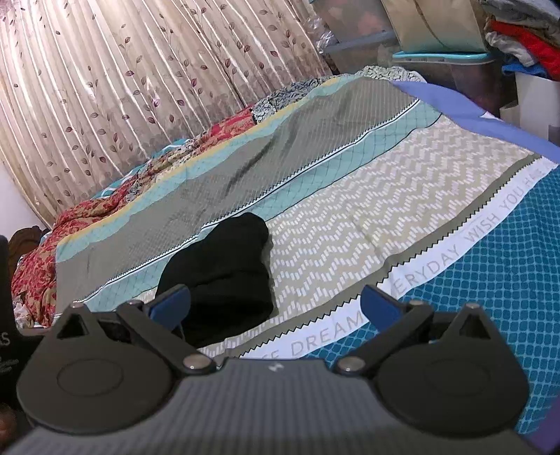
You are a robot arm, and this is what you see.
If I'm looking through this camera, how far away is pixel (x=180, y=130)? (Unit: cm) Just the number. 122.1
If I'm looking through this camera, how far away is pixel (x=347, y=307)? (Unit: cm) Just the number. 28.5
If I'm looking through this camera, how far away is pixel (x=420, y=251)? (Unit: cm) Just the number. 28.3
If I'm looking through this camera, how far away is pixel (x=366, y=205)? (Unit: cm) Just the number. 41.1
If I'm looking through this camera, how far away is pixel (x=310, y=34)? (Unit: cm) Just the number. 105.2
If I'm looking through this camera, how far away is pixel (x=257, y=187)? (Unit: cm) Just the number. 60.2
